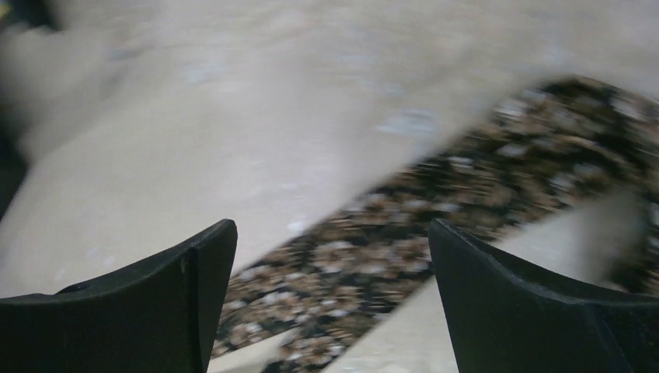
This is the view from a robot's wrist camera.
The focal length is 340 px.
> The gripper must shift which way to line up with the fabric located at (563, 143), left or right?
I'd say right.
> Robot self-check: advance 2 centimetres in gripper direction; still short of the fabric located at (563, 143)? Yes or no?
yes
